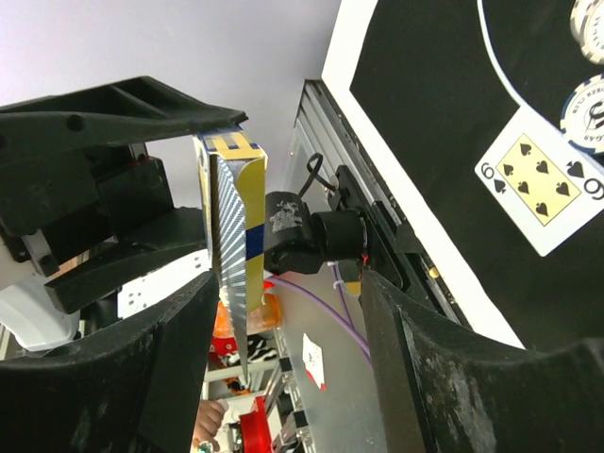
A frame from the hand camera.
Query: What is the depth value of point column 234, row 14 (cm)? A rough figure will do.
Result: 51 cm.
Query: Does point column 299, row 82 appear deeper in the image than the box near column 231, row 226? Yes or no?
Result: Yes.
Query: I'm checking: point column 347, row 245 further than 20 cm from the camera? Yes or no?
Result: Yes.
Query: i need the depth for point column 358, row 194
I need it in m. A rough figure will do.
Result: 0.48 m.
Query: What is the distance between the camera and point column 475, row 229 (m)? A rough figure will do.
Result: 0.30 m.
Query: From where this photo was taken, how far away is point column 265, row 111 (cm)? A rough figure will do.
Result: 64 cm.
